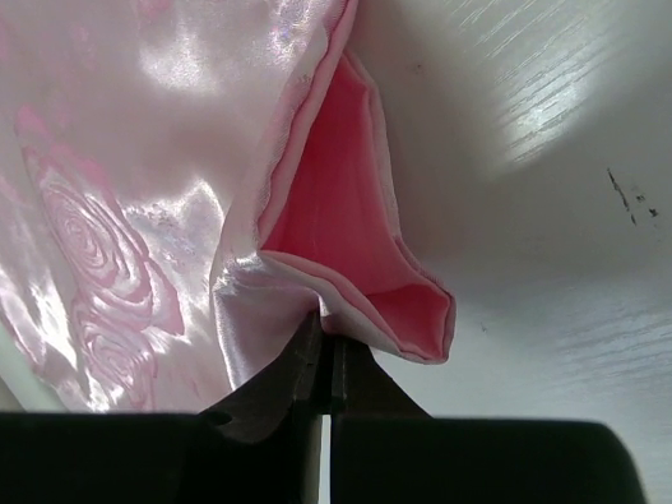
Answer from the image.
* **less depth (pixel (49, 295) vs pixel (578, 285)):** pixel (578, 285)
* **less depth (pixel (455, 139) vs pixel (161, 166)):** pixel (455, 139)
* **less depth (pixel (112, 177) vs pixel (255, 177)):** pixel (255, 177)
* **pixel (661, 323) depth from viewpoint (m):** 0.113
